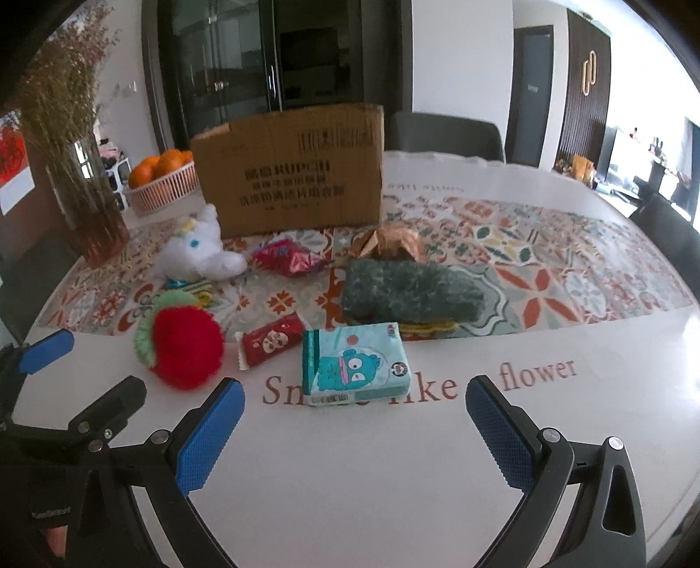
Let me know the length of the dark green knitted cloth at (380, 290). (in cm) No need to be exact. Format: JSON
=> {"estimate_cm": 12}
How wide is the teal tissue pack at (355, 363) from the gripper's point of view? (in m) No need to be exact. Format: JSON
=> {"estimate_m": 0.07}
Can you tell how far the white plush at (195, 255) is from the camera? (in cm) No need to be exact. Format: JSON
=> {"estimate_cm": 25}
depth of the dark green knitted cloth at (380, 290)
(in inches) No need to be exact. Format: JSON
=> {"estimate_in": 9}
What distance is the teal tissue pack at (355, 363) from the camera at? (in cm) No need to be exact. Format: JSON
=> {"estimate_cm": 18}
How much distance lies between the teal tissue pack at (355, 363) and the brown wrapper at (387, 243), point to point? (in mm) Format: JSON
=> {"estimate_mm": 140}
